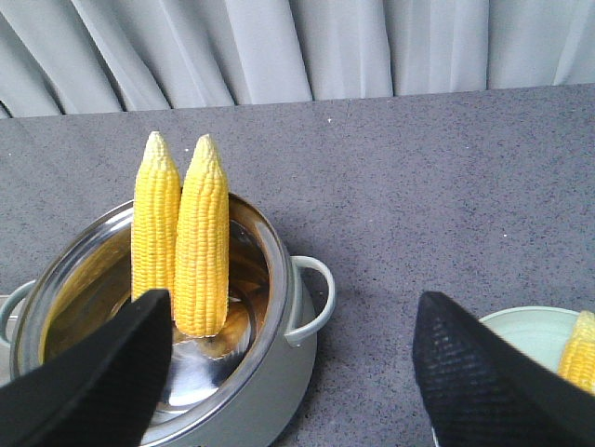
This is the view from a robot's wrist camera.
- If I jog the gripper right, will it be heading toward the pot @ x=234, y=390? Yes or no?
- no
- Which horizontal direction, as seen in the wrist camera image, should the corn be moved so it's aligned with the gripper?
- right
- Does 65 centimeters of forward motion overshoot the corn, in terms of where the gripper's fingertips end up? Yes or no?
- yes
